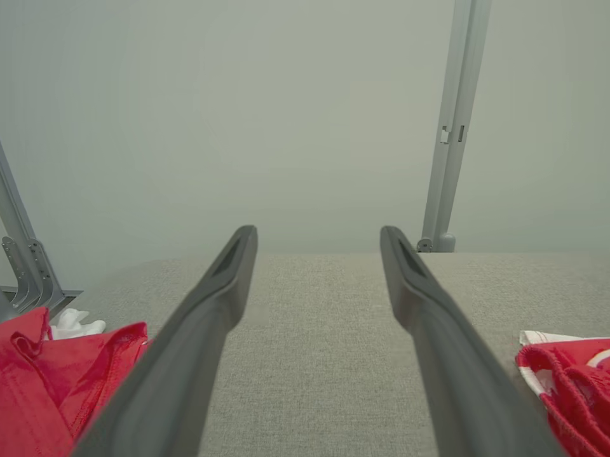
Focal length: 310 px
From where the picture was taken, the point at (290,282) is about 37.9 centimeters away.
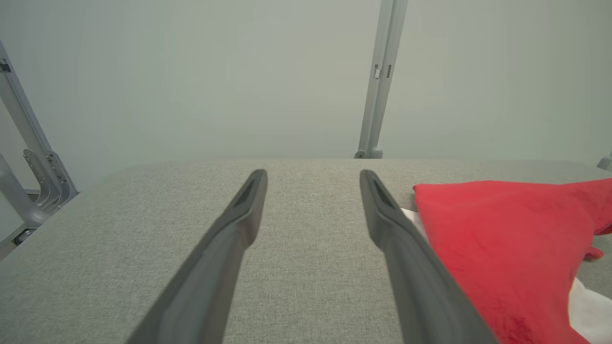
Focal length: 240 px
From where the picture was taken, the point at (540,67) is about 66.1 centimeters away.
